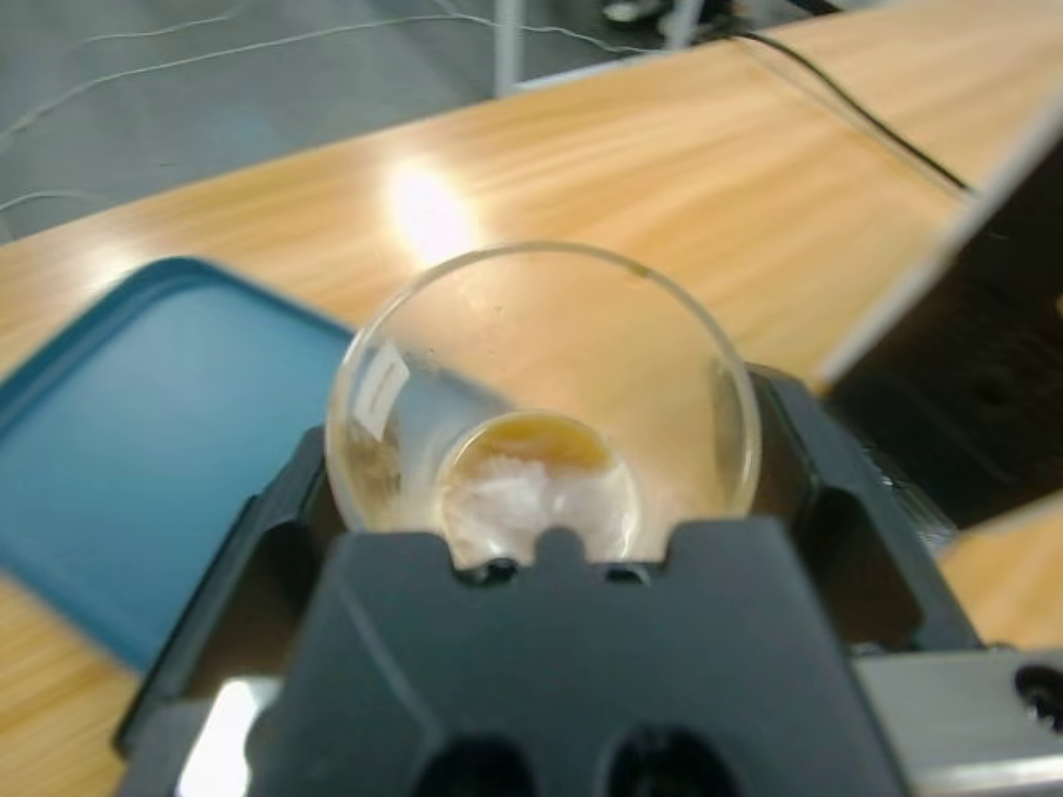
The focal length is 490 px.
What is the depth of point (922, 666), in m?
0.049
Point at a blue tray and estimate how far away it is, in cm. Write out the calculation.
Position in the image: (151, 432)
Endpoints: (31, 587), (245, 282)
Apparent size = √((245 − 31)² + (587 − 282)²) = 373 px
Actual size ≈ 16.9 cm
Distance from the camera = focal length × actual size ÷ apparent size = 490 × 16.9 ÷ 373 = 22.2 cm
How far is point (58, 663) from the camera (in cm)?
18.3
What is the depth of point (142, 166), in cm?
137.1
